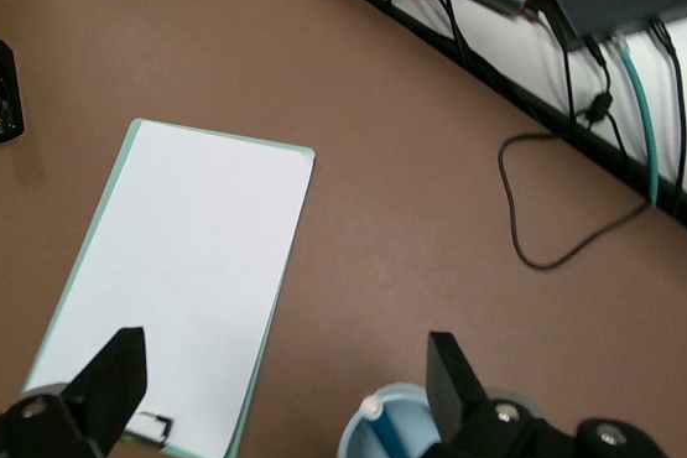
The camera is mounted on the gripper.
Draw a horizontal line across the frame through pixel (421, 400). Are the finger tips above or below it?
Above

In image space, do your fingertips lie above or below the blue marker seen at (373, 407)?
Above

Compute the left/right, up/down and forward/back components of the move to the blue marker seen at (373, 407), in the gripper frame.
Right: 4.5 centimetres / down: 11.0 centimetres / forward: 13.0 centimetres

